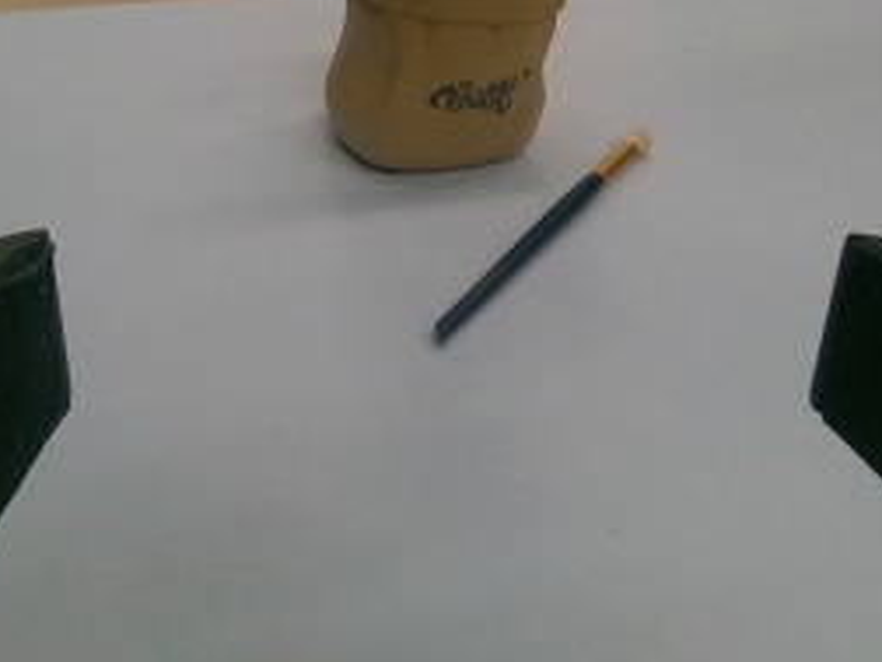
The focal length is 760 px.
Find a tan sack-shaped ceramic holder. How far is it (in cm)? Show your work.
Location: (435, 85)
Edges: (343, 27), (539, 60)
Span in pixels = sqrt((539 - 343)**2 + (60 - 27)**2) = 199 px
Actual span ~ 7.1 cm
Distance = focal length * actual span / span in pixels = 760 * 7.1 / 199 = 27.1 cm
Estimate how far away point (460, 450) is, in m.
0.187
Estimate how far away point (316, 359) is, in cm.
20.8
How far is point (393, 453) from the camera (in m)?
0.185
